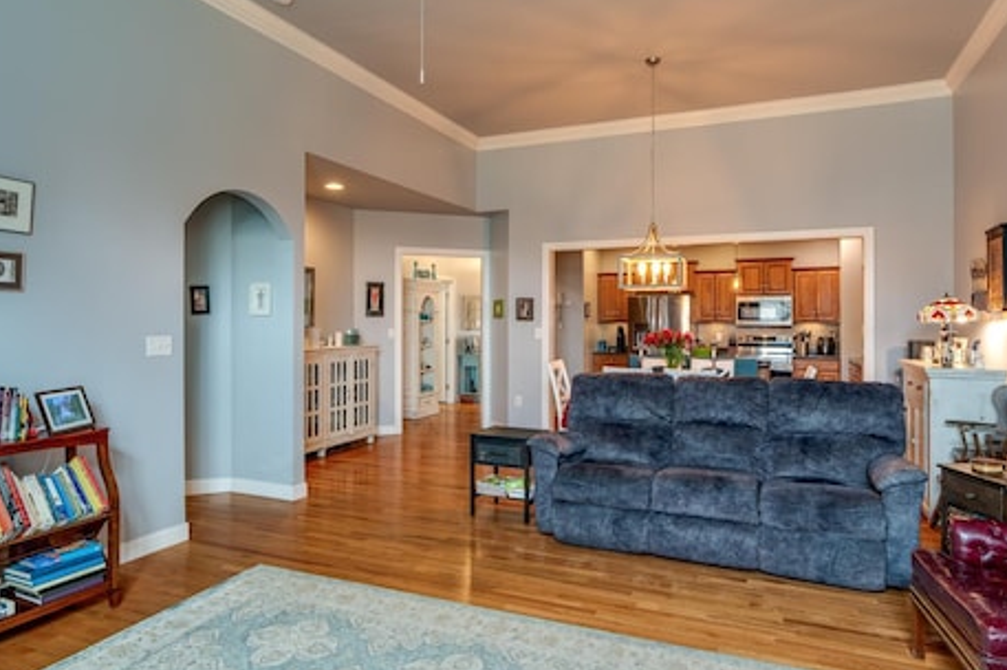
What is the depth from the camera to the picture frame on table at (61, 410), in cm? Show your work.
Edge pixels: (39, 415), (91, 405)
True span parallel to the image plane ≈ 25.1 cm
Span in pixels = √((91 - 39)² + (415 - 405)²) = 53 px
Focal length ≈ 630 px
Depth = focal length × true span / span in pixels = 630 × 25.1 / 53 = 298.4 cm
